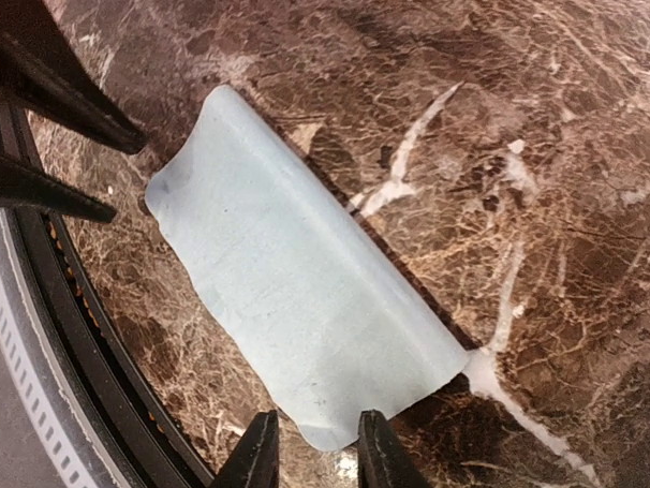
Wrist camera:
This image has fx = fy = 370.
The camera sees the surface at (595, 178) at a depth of 10.2 centimetres.
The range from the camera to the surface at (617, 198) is 9.9 centimetres.
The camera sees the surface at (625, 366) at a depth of 9.2 centimetres.
